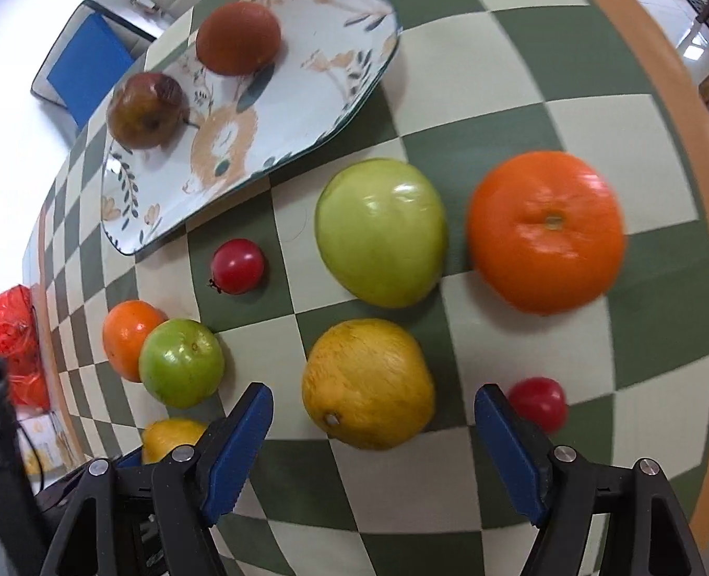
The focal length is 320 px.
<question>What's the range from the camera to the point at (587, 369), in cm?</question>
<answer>around 12.1 centimetres</answer>
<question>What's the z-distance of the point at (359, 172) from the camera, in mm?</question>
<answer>around 116 millimetres</answer>
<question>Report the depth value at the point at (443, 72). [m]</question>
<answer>around 0.141 metres</answer>
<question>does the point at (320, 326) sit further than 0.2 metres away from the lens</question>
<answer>no</answer>
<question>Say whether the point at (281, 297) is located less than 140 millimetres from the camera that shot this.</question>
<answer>no</answer>
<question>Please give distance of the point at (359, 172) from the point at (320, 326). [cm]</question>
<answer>around 8.6 centimetres</answer>
